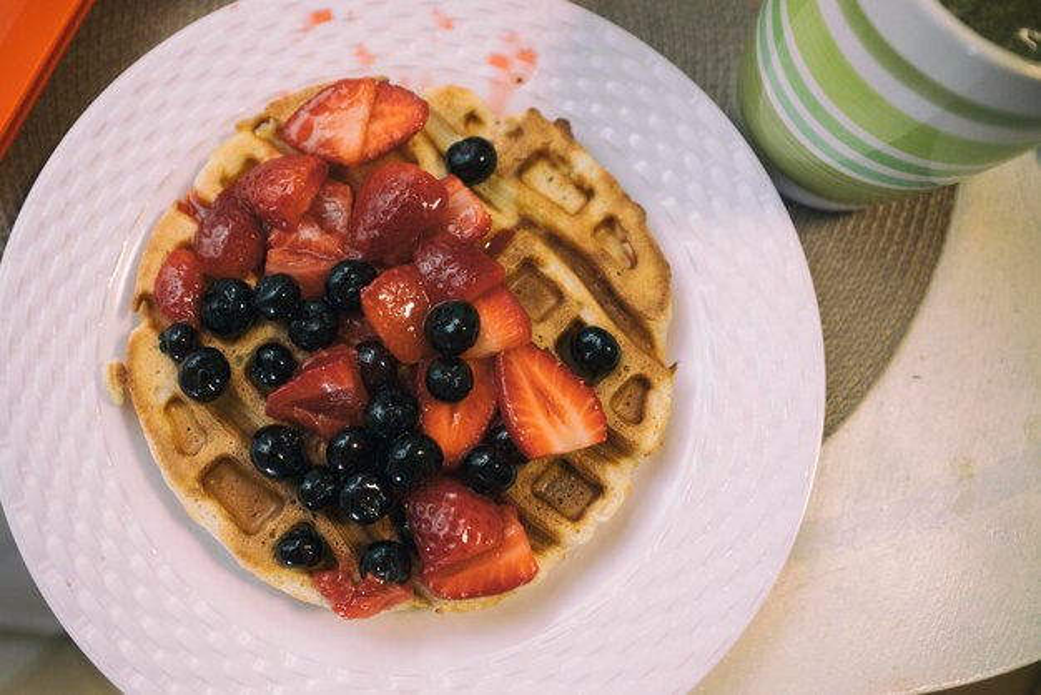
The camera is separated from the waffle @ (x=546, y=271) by 44.1 cm.
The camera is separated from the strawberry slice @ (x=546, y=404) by 41.3 cm.
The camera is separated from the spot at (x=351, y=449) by 40.3 cm.
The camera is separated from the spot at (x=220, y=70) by 44.8 cm.
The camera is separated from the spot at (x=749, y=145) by 45.1 cm.
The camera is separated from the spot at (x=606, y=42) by 45.1 cm.
